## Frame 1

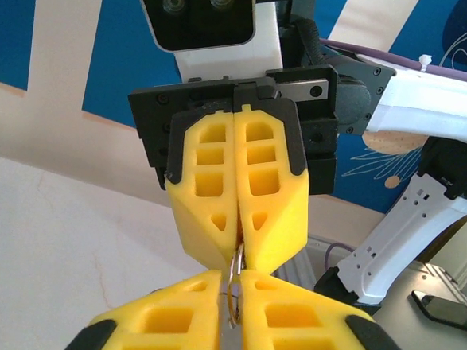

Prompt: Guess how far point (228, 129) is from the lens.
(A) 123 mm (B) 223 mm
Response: A

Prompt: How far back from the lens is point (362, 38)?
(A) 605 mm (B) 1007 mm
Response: A

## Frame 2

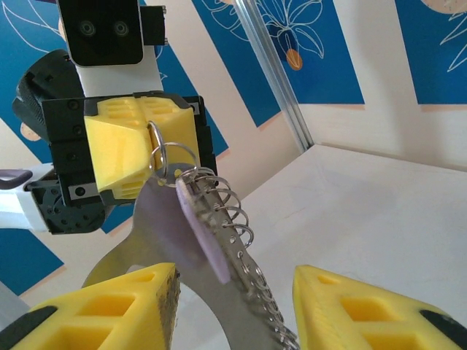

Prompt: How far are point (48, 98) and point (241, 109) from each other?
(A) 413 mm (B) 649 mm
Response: B

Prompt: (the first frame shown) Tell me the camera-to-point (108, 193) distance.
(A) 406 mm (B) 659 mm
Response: B

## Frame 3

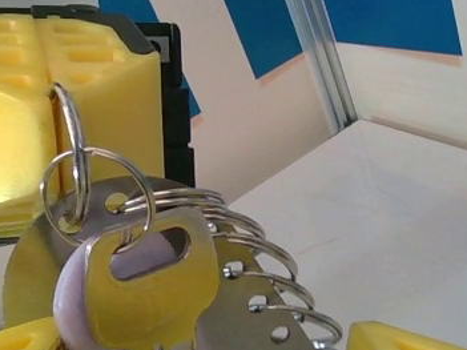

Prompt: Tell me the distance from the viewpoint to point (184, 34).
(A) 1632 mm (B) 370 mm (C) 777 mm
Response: C

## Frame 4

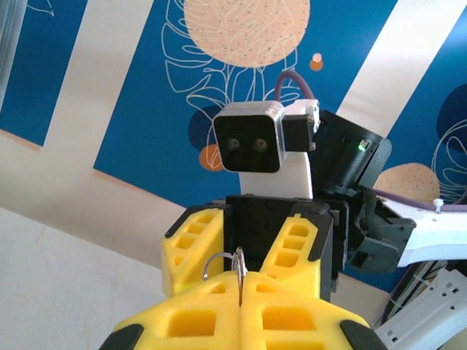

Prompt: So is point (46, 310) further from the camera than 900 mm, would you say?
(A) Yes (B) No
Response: B

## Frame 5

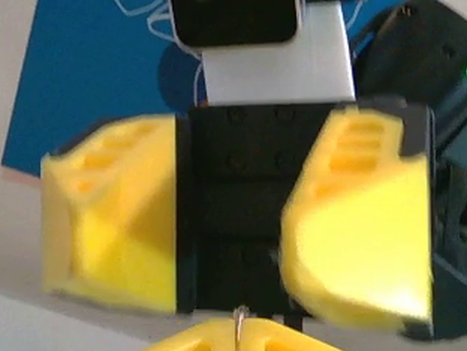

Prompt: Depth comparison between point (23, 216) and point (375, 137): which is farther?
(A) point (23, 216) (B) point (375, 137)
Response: A

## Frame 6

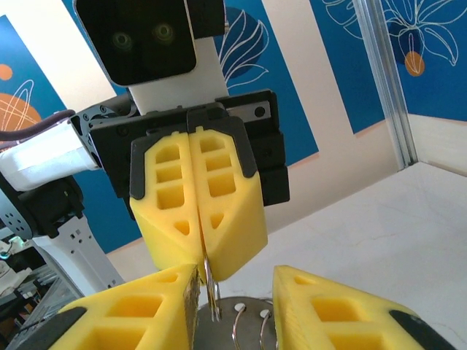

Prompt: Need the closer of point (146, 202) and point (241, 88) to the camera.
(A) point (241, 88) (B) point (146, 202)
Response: B

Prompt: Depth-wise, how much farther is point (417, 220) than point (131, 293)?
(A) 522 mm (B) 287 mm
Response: A

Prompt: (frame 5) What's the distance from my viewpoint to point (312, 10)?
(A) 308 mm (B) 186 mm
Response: B

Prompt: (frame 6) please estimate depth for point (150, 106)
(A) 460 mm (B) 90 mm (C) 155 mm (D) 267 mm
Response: C

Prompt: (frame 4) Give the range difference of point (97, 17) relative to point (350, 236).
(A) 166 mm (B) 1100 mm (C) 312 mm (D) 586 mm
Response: C

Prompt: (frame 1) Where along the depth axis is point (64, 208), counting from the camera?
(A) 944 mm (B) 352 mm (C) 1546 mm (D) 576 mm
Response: D

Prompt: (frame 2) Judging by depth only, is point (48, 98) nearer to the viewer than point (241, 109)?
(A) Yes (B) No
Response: A

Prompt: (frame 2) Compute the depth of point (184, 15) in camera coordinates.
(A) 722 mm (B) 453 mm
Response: A

